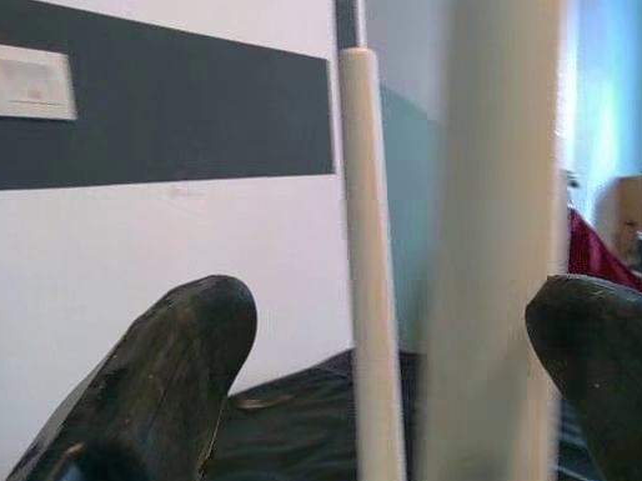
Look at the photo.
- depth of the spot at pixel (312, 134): 87.2 centimetres
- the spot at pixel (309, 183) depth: 86.8 centimetres
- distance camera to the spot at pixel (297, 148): 85.1 centimetres
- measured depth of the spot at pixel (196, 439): 7.4 centimetres
